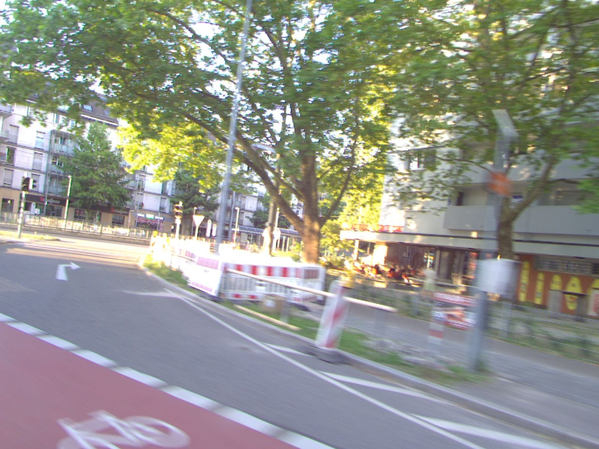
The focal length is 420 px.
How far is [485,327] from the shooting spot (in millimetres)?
6798

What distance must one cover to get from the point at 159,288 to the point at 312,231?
33.4 ft

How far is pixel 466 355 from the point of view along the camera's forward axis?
8.09 metres

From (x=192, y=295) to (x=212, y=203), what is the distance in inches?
2123

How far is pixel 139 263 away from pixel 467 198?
20775 millimetres

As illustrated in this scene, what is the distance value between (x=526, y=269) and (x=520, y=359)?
17677 millimetres

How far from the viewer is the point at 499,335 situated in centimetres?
1061

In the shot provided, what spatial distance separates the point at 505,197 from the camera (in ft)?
22.9

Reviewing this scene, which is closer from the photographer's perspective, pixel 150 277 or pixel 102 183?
pixel 150 277

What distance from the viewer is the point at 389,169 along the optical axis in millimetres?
13696

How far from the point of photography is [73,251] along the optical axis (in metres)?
19.9

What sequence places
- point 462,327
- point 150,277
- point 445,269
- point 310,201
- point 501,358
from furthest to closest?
point 445,269, point 310,201, point 150,277, point 462,327, point 501,358

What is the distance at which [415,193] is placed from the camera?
30601 millimetres

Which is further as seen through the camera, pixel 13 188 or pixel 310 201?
pixel 13 188

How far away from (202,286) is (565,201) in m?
21.7

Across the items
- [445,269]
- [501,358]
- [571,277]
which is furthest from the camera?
[445,269]

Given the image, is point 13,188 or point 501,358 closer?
point 501,358

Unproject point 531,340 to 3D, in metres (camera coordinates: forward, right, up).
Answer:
(10.47, 5.45, -2.66)

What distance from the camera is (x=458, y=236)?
90.1 ft

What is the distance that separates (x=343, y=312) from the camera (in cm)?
676

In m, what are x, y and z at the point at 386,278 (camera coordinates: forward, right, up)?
(25.58, 5.10, -3.09)

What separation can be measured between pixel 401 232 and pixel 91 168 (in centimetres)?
4184

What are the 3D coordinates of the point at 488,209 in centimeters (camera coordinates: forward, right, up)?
(2596, 1090, 82)
